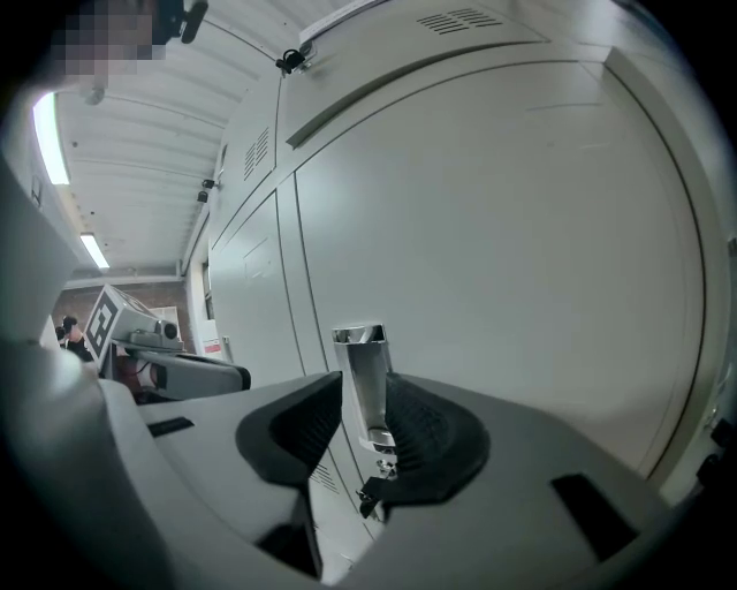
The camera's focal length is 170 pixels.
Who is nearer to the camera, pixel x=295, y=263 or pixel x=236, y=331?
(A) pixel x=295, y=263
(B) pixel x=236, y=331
A
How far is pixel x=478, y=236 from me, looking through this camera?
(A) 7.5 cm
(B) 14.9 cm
A
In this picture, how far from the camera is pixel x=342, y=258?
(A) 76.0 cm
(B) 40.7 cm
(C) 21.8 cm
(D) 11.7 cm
D
